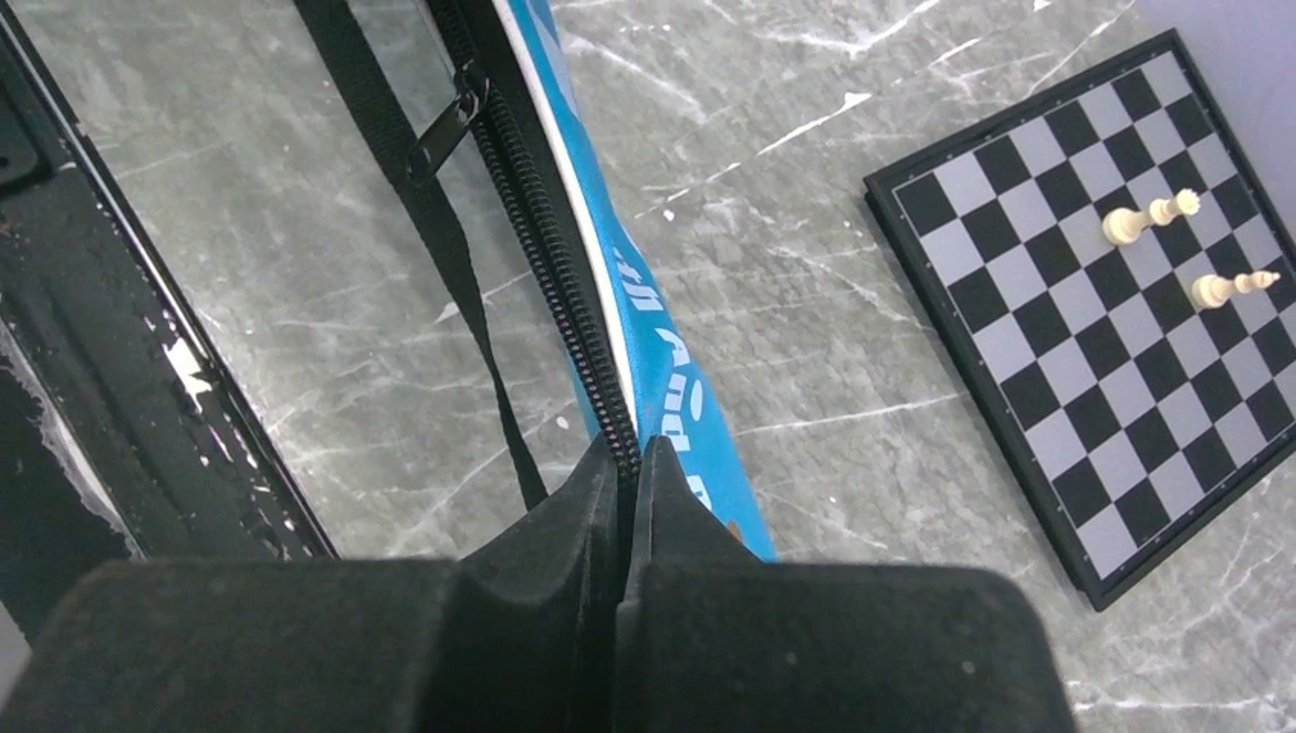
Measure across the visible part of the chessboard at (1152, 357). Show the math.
True span ≈ 31.3 cm
Endpoints: (1017, 106), (1230, 501)
Span in the image = √((1230 − 1017)² + (501 − 106)²) = 449 px
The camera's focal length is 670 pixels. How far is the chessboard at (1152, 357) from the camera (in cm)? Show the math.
Depth = focal length × true span / span in the image = 670 × 31.3 / 449 = 46.7 cm
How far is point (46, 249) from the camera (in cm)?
32.7
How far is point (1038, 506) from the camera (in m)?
0.424
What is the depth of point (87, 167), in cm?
33.7
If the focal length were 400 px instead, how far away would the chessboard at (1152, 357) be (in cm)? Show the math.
Depth = focal length × true span / span in the image = 400 × 31.3 / 449 = 27.9 cm
